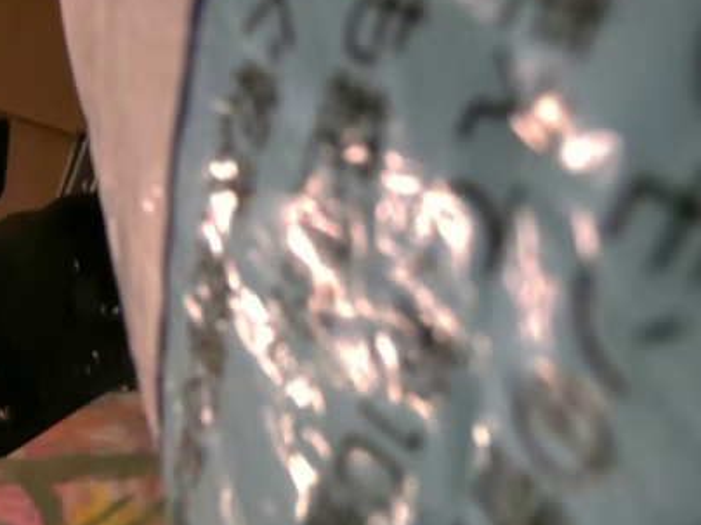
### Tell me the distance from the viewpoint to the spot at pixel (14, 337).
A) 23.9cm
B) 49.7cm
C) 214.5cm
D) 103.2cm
A

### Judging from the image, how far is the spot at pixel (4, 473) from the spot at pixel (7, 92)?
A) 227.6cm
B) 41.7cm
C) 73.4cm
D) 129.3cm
C

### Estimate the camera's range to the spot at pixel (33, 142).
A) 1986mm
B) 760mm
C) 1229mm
B

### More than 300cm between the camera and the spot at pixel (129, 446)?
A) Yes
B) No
B

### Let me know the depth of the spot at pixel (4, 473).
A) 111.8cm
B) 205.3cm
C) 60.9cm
A

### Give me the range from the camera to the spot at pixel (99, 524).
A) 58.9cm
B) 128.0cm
B

